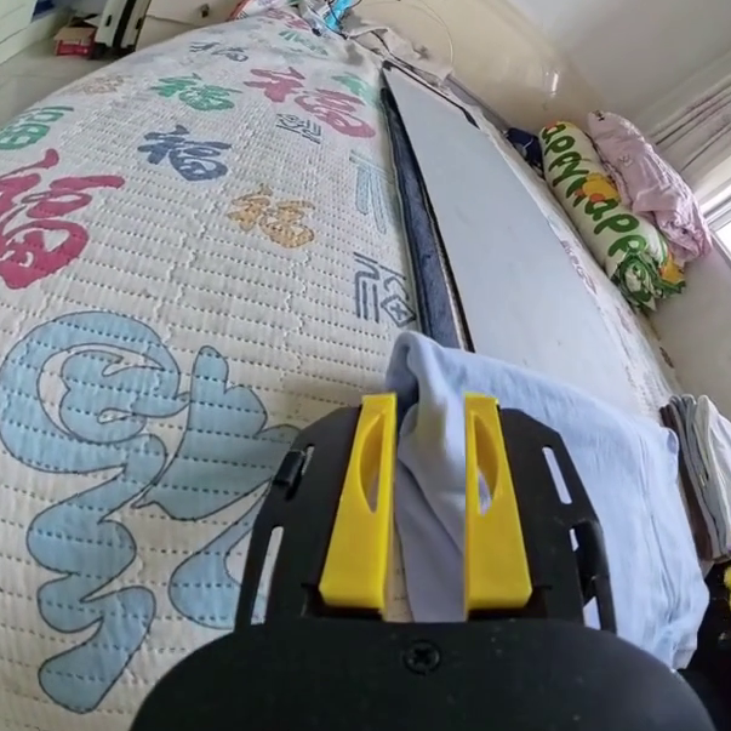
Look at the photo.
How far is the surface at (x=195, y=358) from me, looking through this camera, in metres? That's 0.228 m.
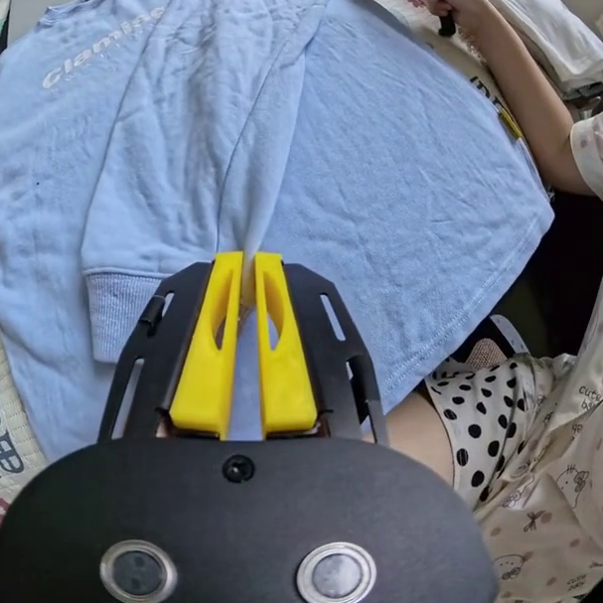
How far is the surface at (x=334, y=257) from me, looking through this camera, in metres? That's 0.274 m.
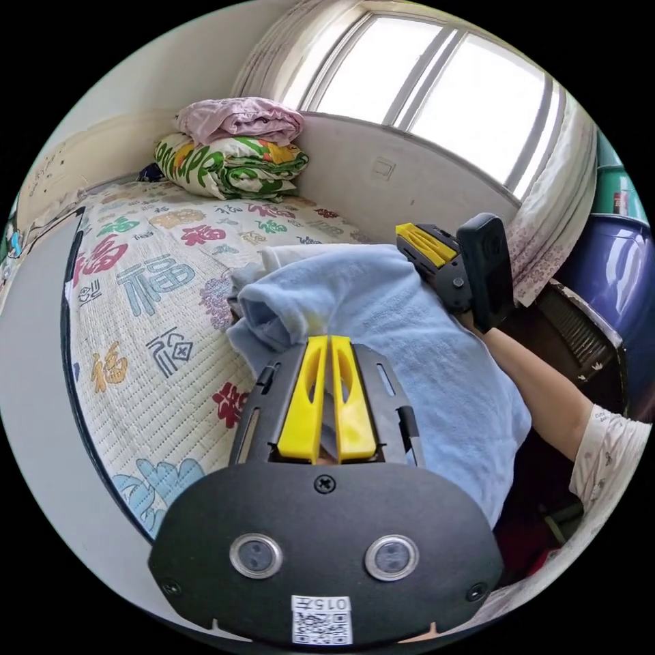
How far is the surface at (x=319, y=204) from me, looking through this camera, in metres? That's 1.251 m.
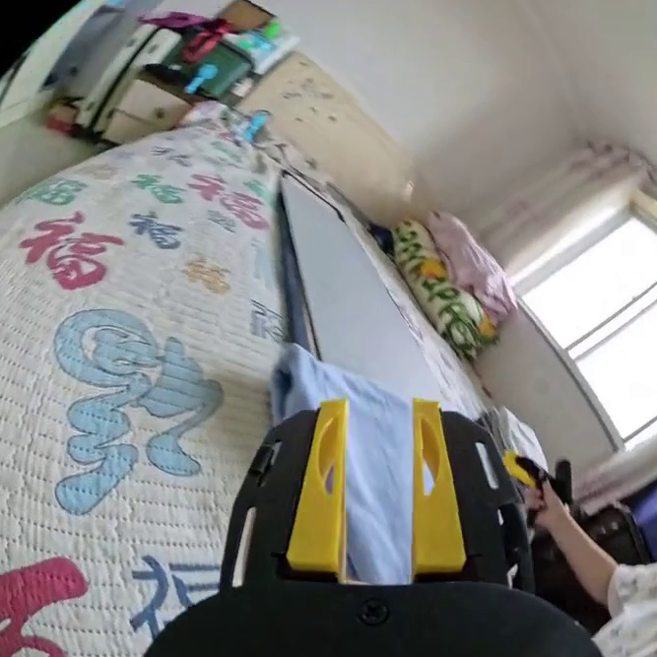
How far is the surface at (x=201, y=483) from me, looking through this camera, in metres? That's 0.240 m.
